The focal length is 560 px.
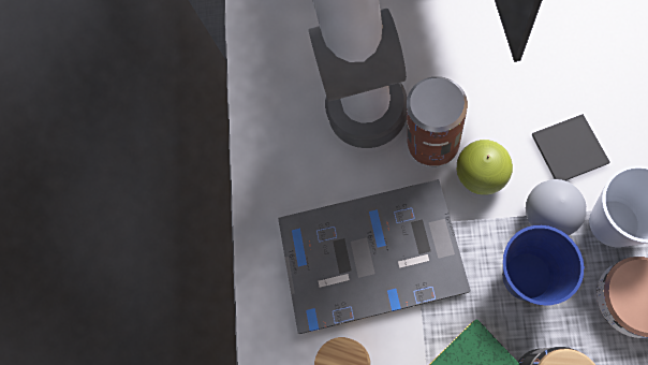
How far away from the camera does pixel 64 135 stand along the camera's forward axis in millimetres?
695

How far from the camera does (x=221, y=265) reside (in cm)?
121.8

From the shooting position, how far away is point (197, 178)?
3.738 feet

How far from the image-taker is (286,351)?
0.659m

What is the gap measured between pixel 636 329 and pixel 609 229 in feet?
0.356

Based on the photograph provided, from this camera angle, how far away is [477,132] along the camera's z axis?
2.300 ft

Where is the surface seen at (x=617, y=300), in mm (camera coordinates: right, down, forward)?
(315, 127, 585)

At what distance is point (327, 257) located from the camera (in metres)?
0.671

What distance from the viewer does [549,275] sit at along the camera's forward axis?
2.076ft

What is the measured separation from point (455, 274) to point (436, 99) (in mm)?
203

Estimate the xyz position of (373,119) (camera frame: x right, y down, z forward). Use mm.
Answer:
(62, -77, 685)

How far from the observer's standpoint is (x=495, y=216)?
2.187ft

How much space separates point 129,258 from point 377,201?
369 millimetres

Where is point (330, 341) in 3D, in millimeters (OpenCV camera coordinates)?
(9, 168, 609)

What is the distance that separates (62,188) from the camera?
679 millimetres
